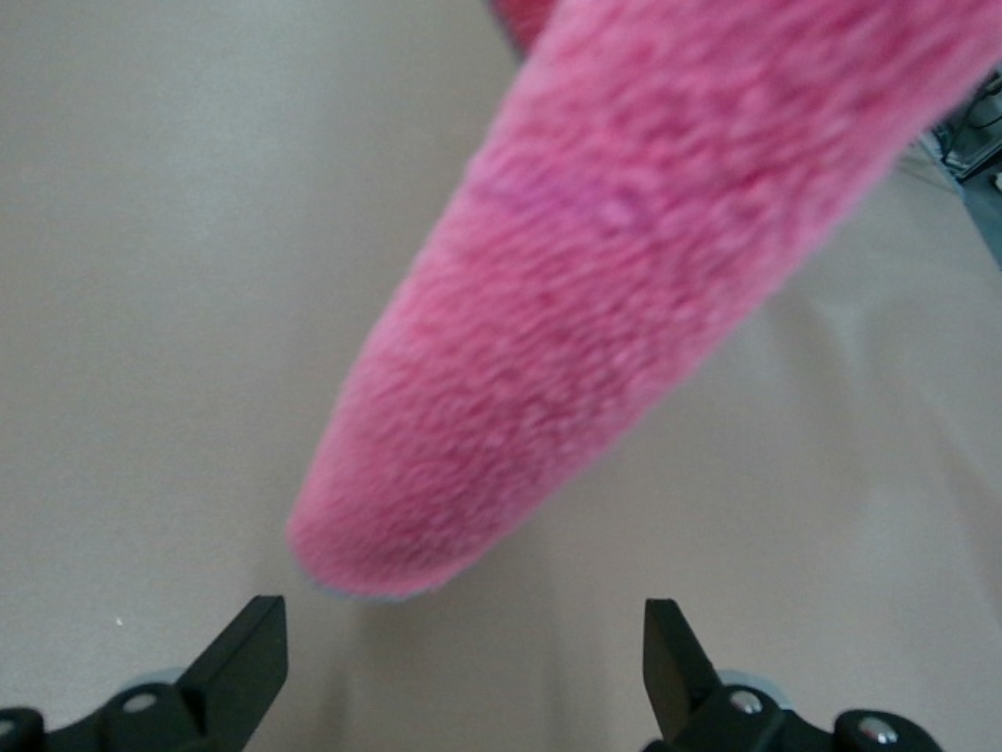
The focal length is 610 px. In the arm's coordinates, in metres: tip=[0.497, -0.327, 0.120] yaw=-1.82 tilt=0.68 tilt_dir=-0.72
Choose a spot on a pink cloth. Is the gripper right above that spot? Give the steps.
Pink cloth: pixel (680, 144)
Where the gripper would land: (390, 654)
Offset right in the picture: about 0.010 m
Offset up in the picture: about 0.067 m
Picture right, in the arm's axes = (cos(yaw), sin(yaw)) = (cos(-1.82), sin(-1.82)) = (-0.247, -0.969)
Picture up, in the arm's axes = (-sin(yaw), cos(yaw)) = (0.969, -0.247)
Move = offset right * picture right + offset up * picture up = 0.010 * (-0.247, -0.969) + 0.067 * (0.969, -0.247) = (0.062, -0.026) m
Target = tip + move = (0.497, -0.327) + (0.062, -0.026) = (0.559, -0.353) m
Distance to move = sqrt(0.062^2 + (-0.026)^2) = 0.067 m
Lined up (within 0.02 m)? 0.067 >= 0.02, so no
